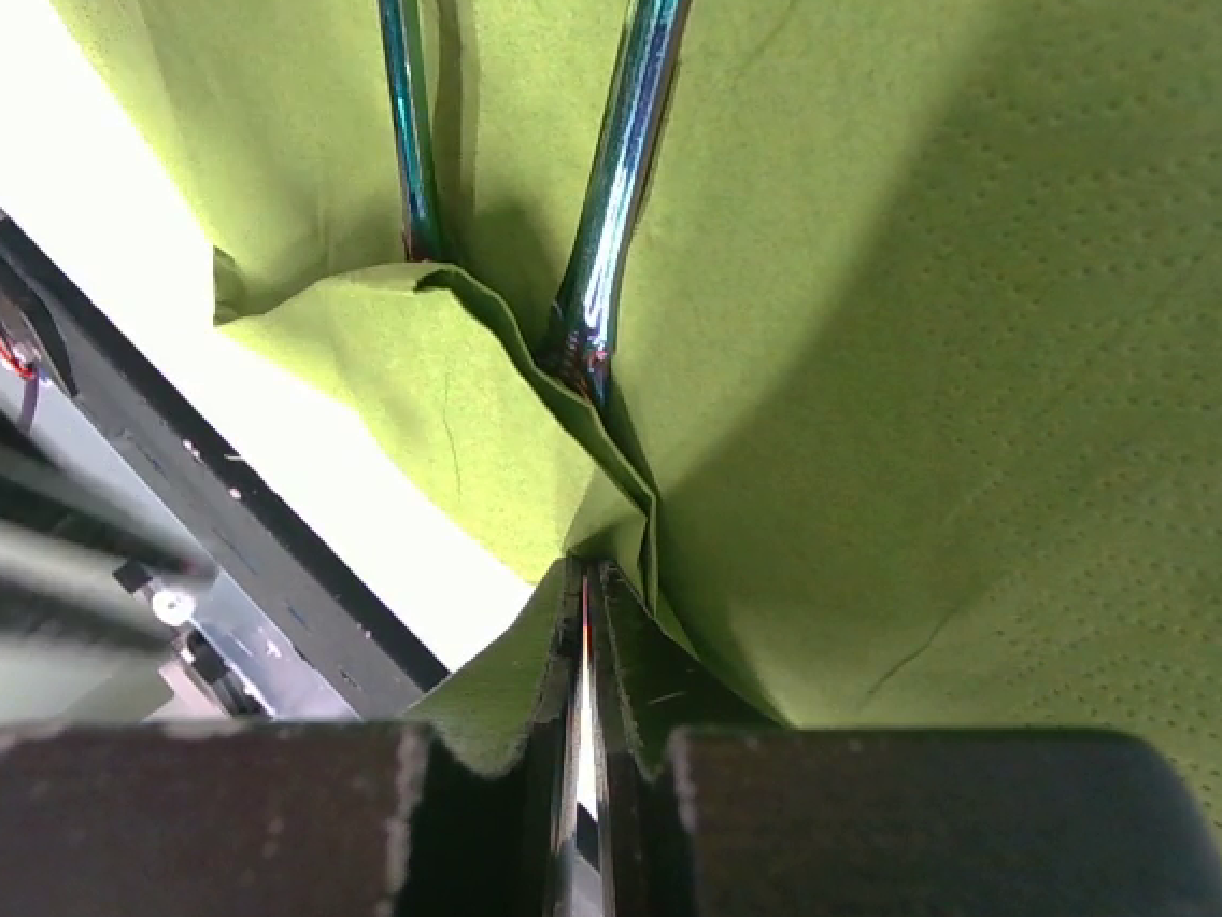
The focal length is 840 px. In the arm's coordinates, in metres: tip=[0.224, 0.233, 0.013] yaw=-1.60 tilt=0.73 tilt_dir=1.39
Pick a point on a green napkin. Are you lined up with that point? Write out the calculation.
Green napkin: pixel (943, 358)
Going straight down, the gripper lands at: (587, 570)
Offset right in the picture ≈ 0.046 m
Offset up in the picture ≈ 0.071 m
Picture right, in the arm's axes = (cos(yaw), sin(yaw)) = (cos(-1.60), sin(-1.60)) = (-0.029, -1.000)
Picture up, in the arm's axes = (-sin(yaw), cos(yaw)) = (1.000, -0.029)
Move = offset right * picture right + offset up * picture up = 0.046 * (-0.029, -1.000) + 0.071 * (1.000, -0.029) = (0.070, -0.048) m
Goal = tip + move = (0.224, 0.233) + (0.070, -0.048) = (0.294, 0.185) m
Distance to move = sqrt(0.070^2 + (-0.048)^2) = 0.085 m
Lined up (within 0.02 m)? 0.085 >= 0.02, so no
